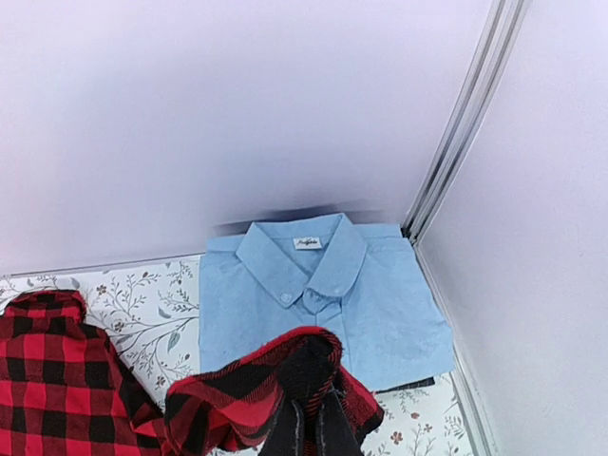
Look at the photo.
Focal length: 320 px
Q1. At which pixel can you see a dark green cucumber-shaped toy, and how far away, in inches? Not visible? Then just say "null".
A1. null

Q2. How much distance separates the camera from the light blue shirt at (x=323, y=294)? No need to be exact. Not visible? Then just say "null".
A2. 14 in

